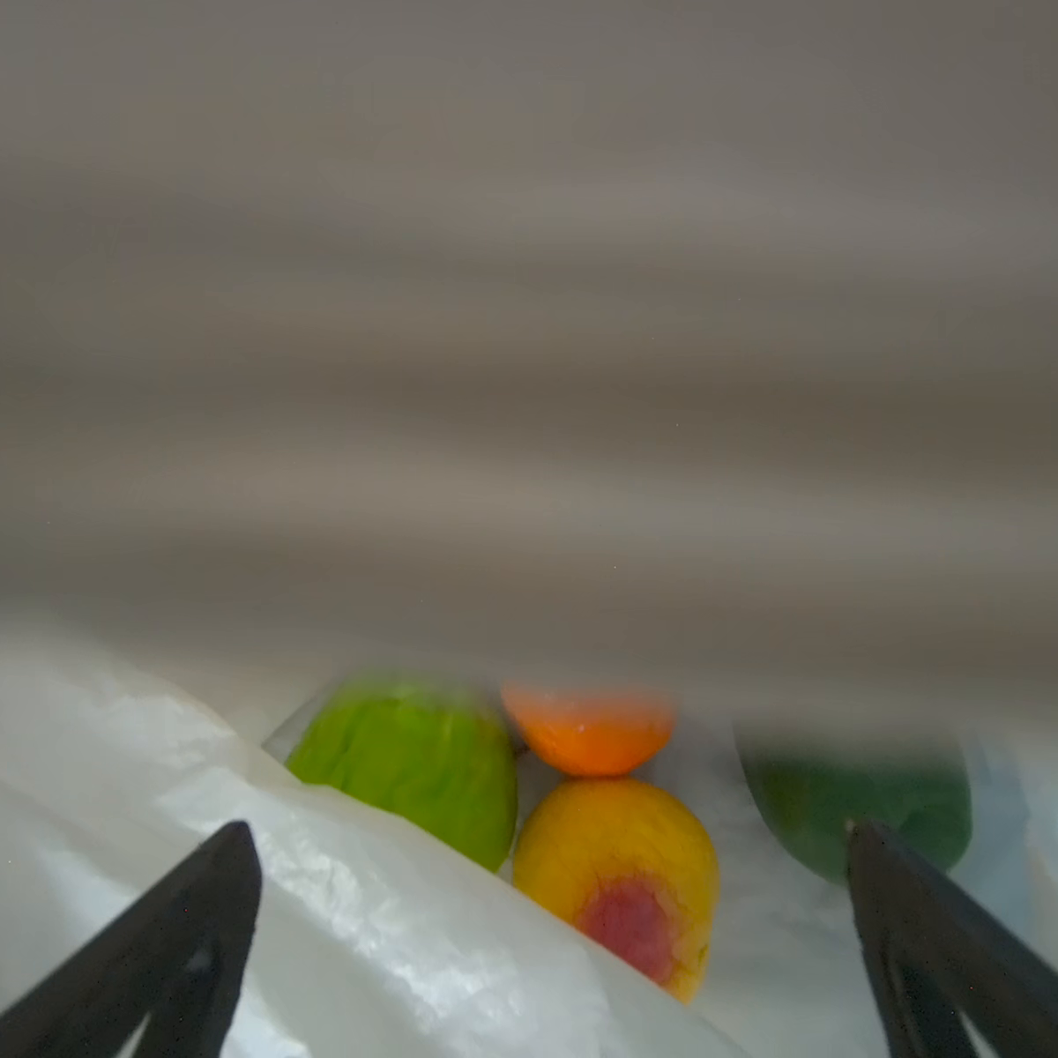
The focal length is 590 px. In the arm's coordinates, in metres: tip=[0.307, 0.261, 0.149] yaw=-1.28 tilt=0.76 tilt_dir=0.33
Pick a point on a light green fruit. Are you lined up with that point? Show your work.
Light green fruit: at (411, 771)
Spot straight below the gripper: (570, 776)
Offset right in the picture ≈ -0.055 m
Offset up in the picture ≈ 0.002 m
Picture right, in the arm's axes = (cos(yaw), sin(yaw)) = (cos(-1.28), sin(-1.28)) = (0.287, -0.958)
Picture up, in the arm's axes = (-sin(yaw), cos(yaw)) = (0.958, 0.287)
Move = offset right × picture right + offset up × picture up = -0.055 × (0.287, -0.958) + 0.002 × (0.958, 0.287) = (-0.014, 0.053) m
Goal = tip + move = (0.307, 0.261) + (-0.014, 0.053) = (0.293, 0.314) m
Length of the move = √((-0.014)² + 0.053²) = 0.055 m
Lined up (within 0.02 m)? 0.055 ≥ 0.02, so no
